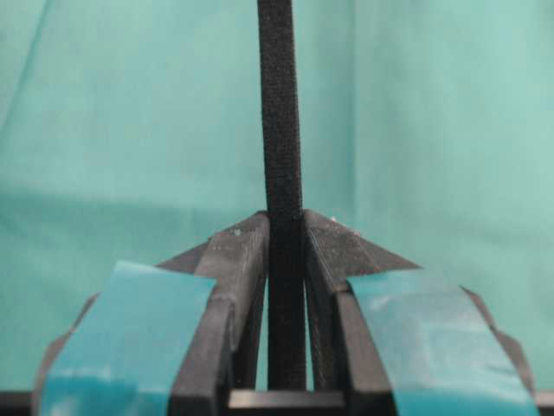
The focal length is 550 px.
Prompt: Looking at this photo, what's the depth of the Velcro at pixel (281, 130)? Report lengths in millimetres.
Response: 150 mm.

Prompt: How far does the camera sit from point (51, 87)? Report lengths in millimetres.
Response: 401 mm.

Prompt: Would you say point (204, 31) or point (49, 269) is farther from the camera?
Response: Point (204, 31).

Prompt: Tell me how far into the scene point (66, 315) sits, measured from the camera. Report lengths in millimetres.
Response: 327 mm.

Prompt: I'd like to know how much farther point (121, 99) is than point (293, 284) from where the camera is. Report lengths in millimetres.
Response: 256 mm.

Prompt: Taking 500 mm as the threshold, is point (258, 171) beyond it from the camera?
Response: Nope.

